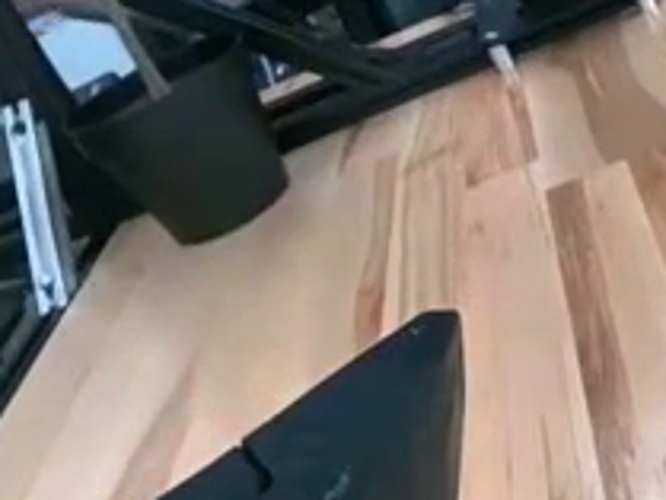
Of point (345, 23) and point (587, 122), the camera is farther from point (345, 23).
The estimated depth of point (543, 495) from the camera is 34 centimetres.
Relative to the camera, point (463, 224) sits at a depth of 54 centimetres.
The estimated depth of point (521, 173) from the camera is 56 centimetres.
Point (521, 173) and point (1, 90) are 39 centimetres apart.
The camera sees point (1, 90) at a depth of 76 centimetres.
